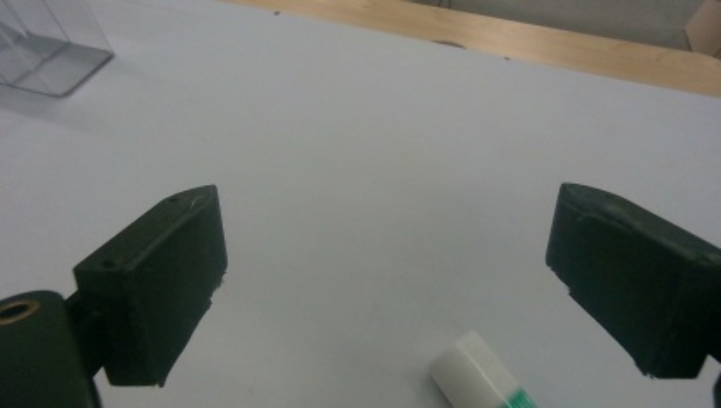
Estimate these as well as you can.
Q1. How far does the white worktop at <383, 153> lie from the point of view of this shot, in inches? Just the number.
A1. 9.2

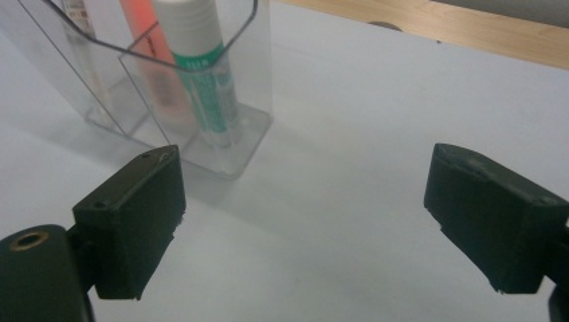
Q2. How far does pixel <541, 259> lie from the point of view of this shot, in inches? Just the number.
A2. 2.7

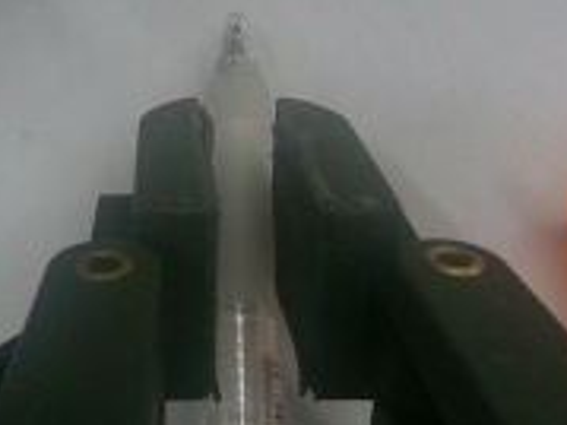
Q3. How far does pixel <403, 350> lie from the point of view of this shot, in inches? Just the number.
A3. 2.9

